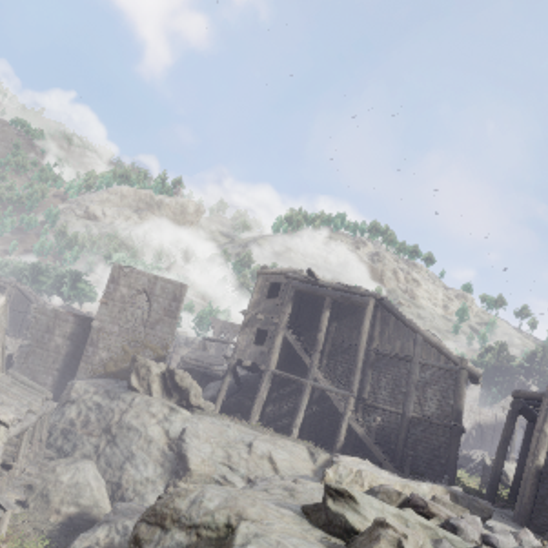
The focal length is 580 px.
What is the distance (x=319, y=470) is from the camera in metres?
28.4

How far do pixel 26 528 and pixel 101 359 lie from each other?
20.9 metres

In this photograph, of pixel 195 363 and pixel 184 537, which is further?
pixel 195 363

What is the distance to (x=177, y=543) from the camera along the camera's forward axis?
8505 mm

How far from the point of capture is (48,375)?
1714 inches

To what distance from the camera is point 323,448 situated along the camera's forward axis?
30.4 meters

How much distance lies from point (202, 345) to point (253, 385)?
3562cm

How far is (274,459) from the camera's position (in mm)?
27293

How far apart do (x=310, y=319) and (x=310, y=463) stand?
916 cm

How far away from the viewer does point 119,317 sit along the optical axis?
43.8m

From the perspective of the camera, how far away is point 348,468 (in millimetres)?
14467

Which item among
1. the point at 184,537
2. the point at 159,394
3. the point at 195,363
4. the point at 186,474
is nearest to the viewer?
the point at 184,537

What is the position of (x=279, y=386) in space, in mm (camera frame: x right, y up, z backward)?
(84, -6587, -34535)

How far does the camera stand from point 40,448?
1056 inches

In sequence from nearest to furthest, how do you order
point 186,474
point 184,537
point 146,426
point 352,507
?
1. point 184,537
2. point 352,507
3. point 186,474
4. point 146,426

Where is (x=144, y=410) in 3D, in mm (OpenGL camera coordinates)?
(-6513, -6734, -28546)

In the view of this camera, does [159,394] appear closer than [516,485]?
Yes

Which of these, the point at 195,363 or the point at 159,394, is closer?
the point at 159,394

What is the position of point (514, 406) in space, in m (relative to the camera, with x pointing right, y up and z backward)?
(10.99, -6.19, -28.87)

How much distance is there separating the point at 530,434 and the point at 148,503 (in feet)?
65.4

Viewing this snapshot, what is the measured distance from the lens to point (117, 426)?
28.2m

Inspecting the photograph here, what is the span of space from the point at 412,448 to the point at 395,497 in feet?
70.5

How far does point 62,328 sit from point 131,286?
6363 millimetres
